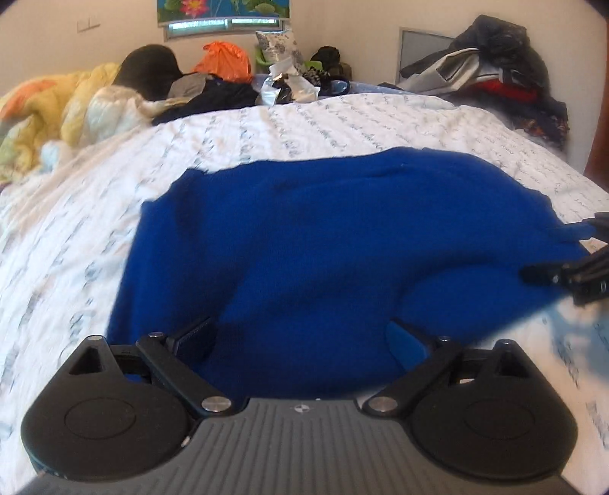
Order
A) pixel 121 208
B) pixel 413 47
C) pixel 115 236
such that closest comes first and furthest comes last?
pixel 115 236
pixel 121 208
pixel 413 47

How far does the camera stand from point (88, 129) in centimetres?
51.7

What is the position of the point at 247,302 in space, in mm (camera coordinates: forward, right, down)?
(156, -29, 26)

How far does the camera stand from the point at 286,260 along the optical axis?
176mm

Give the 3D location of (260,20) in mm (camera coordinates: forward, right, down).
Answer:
(1758, -329, -1975)

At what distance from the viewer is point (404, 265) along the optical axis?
172mm

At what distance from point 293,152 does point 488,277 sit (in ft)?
0.924

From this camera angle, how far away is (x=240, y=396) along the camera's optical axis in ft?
0.382

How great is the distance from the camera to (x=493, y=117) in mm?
655

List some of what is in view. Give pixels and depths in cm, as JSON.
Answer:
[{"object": "orange bag", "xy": [225, 61], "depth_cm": 116.5}, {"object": "blue garment", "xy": [324, 244], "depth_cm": 18.6}, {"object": "bed", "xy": [343, 118], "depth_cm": 50.9}, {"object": "patterned pillow", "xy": [278, 46], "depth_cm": 185.6}]

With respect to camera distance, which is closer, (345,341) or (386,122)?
(345,341)

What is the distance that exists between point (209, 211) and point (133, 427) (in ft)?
0.644

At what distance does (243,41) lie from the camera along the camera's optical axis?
1.797 metres

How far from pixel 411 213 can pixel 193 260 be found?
0.168 metres

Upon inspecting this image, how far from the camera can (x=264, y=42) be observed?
1.813m

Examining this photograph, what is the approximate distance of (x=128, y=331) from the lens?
14.0 cm

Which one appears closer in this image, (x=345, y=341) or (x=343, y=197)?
(x=345, y=341)

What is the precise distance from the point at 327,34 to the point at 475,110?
2.418 m
